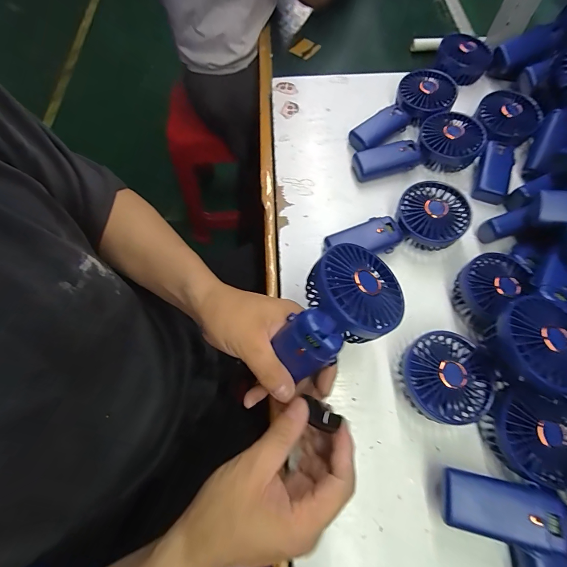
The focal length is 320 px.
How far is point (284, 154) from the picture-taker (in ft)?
1.588

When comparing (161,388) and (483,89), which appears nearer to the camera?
(161,388)

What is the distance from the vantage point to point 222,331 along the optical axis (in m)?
0.273

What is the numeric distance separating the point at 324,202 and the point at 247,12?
47.5 cm

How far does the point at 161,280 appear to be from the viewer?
33.4cm

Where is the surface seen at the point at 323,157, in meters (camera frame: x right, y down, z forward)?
(0.062, -0.191, 0.476)

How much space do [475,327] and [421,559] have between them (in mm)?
231

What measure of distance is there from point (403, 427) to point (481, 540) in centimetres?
10.9

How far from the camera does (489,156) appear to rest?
43.1cm

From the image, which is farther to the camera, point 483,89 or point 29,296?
point 483,89

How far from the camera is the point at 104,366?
12.55 inches

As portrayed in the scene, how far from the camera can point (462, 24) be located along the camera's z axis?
648 mm

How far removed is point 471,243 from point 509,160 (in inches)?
5.73

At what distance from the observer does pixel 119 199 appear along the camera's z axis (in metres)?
0.377

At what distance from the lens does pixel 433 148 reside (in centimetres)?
42.5

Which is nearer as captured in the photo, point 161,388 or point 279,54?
point 161,388

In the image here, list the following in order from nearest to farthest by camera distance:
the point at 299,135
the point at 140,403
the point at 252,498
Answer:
the point at 252,498, the point at 140,403, the point at 299,135

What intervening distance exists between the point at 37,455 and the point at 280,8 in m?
0.873

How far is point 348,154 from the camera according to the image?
0.475 metres

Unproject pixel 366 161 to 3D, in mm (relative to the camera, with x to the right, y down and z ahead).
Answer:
(119, -174, 443)

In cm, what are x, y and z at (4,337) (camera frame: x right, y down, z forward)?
(-18.3, 3.5, 22.4)

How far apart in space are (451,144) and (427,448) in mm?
380

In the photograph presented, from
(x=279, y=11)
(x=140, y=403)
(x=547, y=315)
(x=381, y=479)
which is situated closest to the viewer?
(x=547, y=315)
